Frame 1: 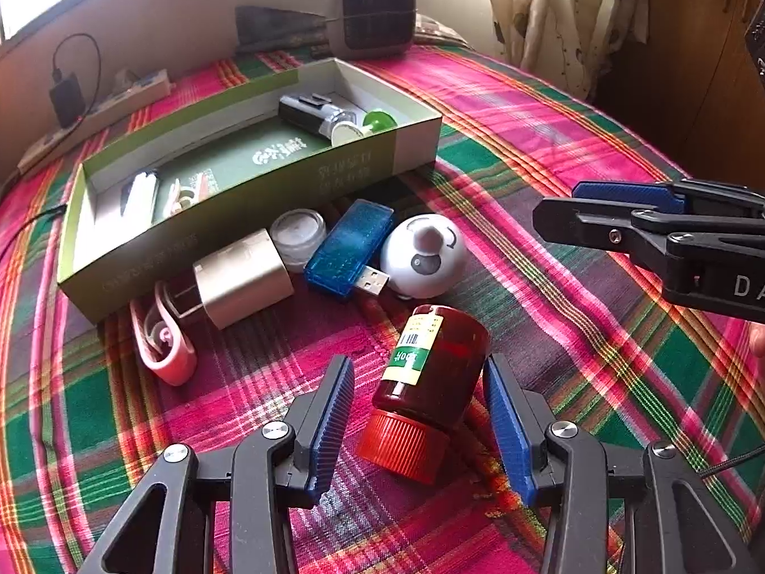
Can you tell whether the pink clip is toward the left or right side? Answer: left
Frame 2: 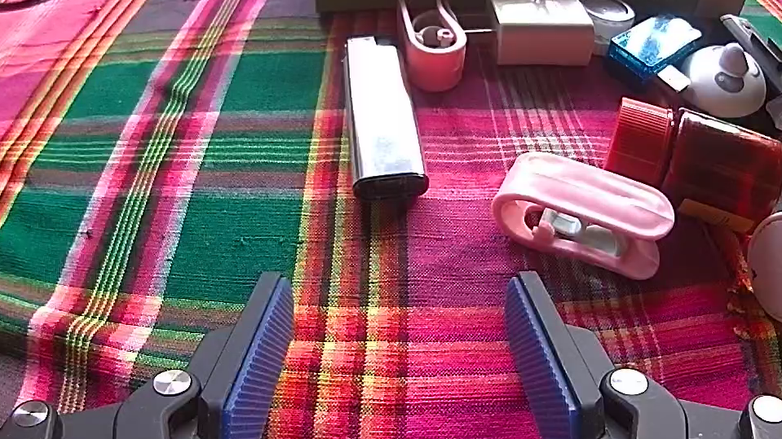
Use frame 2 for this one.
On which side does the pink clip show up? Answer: right
